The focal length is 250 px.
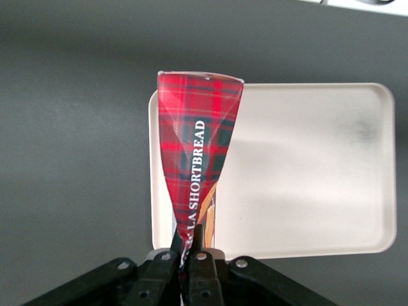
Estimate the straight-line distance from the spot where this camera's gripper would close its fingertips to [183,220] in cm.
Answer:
4.9

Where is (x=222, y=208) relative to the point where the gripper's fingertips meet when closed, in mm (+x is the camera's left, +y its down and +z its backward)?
(-37, 27, -218)

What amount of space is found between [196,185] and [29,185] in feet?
1.199

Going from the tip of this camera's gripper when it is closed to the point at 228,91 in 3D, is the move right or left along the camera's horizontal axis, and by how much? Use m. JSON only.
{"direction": "right", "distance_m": 0.023}

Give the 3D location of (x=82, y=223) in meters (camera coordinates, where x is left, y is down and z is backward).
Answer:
(0.188, 0.103, -0.374)

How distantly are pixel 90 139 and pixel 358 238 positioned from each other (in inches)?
17.56

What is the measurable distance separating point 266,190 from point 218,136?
290 mm

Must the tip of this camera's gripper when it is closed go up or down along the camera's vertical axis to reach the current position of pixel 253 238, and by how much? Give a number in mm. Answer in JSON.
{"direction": "down", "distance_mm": 75}

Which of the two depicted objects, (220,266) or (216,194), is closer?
(220,266)

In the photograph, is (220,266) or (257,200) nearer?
(220,266)

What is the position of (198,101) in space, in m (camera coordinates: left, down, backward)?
(0.003, -0.025, -0.114)

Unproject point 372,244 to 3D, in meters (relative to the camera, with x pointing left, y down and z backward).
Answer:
(-0.267, 0.141, -0.393)

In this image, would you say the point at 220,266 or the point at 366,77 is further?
the point at 366,77

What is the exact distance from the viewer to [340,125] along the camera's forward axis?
389 mm

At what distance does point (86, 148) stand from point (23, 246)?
0.174 meters

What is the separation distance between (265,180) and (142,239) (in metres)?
0.212

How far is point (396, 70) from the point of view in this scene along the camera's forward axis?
393 mm

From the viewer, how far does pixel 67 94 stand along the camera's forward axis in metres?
0.372

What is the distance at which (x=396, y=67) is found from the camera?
393 mm

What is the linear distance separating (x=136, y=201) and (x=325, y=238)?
0.989 ft

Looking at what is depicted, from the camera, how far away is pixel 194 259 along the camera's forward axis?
0.375ft

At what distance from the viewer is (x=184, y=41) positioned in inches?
14.90

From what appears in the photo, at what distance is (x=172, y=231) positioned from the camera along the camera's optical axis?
379mm

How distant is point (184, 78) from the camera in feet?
0.375

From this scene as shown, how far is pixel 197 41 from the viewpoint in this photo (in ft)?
1.245
